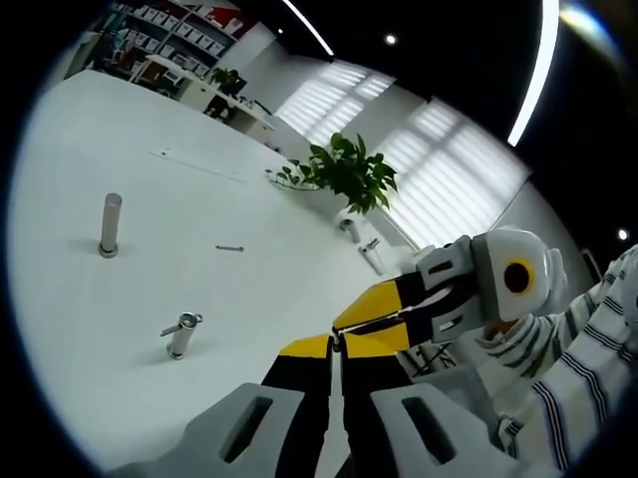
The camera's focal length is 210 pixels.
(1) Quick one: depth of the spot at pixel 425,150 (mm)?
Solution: Approximately 2303 mm
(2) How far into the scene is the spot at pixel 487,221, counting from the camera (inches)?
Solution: Approximately 76 in
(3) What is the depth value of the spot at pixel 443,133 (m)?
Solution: Approximately 2.20 m
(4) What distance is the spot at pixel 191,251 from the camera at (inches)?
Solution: Approximately 9 in
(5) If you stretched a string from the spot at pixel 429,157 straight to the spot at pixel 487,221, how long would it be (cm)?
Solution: Approximately 105 cm
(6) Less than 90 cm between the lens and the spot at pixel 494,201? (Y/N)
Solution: N
